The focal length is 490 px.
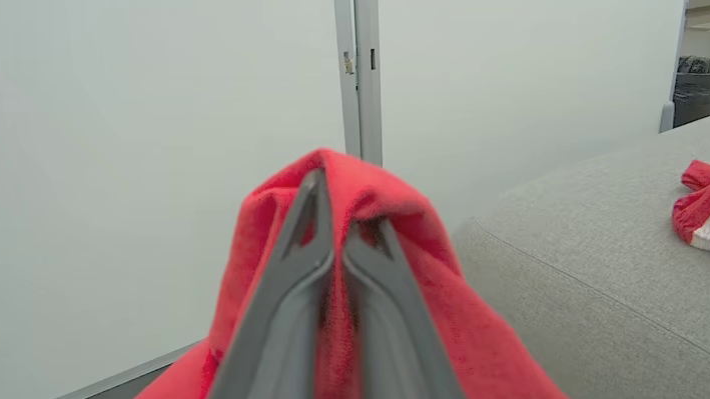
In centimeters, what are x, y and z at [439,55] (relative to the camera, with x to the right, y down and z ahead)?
(15.1, -25.8, 87.4)

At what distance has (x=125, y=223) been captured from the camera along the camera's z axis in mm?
670

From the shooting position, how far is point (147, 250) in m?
0.70

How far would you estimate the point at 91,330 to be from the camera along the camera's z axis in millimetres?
691

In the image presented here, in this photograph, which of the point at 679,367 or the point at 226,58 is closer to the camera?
the point at 679,367

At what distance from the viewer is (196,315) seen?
2.556ft

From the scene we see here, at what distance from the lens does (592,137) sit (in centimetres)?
119.2

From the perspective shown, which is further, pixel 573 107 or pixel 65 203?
pixel 573 107

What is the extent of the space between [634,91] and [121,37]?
3.848 ft

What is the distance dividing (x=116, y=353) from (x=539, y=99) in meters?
0.93

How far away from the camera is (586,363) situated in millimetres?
463

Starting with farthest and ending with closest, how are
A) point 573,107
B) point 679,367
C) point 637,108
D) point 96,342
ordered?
point 637,108, point 573,107, point 96,342, point 679,367

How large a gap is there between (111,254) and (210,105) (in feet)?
0.82

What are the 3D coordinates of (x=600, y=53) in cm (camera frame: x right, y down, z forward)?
(55.1, -33.0, 111.2)

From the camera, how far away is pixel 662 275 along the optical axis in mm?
454

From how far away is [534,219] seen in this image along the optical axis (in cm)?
56.9

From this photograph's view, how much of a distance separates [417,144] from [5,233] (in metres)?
0.66

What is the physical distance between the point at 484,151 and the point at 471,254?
1.542ft

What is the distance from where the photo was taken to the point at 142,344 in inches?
29.26

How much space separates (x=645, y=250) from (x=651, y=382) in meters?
0.12

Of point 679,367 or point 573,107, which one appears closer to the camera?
point 679,367

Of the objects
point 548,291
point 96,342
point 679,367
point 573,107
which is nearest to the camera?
point 679,367

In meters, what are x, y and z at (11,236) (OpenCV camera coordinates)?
(-0.433, 0.048, 0.593)
